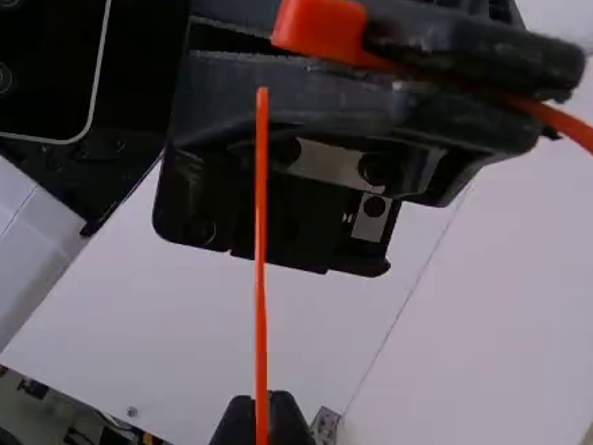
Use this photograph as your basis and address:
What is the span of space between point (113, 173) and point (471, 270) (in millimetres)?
615

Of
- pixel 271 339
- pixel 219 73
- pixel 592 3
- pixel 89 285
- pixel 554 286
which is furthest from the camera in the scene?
pixel 271 339

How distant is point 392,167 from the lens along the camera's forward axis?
0.395 ft

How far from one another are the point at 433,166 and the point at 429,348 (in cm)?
65.9

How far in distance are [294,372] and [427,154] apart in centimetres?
76.0

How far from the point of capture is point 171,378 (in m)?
0.788

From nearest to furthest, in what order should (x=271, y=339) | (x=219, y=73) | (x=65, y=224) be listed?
(x=219, y=73)
(x=65, y=224)
(x=271, y=339)

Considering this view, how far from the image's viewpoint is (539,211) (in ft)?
2.162

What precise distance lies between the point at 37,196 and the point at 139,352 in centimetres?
62.7

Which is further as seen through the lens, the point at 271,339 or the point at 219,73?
the point at 271,339

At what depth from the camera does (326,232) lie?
0.143 meters

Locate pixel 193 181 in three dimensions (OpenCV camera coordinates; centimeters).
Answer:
(-2.4, -1.0, 12.3)

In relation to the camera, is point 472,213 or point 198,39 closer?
point 198,39

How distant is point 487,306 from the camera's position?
655 mm

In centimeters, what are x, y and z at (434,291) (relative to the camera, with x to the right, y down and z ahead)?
(20.0, 10.1, 78.3)

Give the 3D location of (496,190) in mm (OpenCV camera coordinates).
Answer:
(284, -45, 771)

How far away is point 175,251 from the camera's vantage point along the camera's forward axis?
0.774 m

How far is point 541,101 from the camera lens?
0.179 feet

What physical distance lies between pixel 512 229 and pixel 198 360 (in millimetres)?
480

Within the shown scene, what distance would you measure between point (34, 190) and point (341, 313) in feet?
2.196

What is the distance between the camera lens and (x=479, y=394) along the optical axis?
23.08 inches

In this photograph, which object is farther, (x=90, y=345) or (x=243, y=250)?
(x=90, y=345)

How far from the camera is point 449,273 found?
0.771 m
